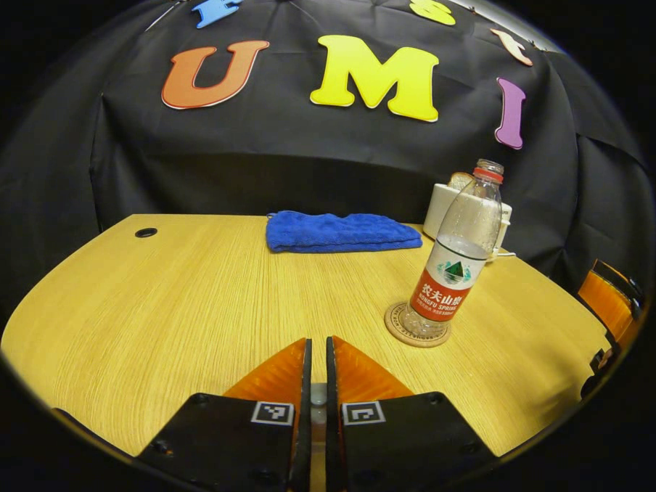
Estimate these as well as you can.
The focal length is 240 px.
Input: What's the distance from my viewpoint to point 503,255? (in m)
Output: 0.521
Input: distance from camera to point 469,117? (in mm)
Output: 480
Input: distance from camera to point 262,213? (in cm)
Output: 56.6
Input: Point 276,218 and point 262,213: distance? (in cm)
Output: 9.5
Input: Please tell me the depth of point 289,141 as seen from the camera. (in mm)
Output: 492
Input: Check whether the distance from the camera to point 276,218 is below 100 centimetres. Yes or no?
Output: yes
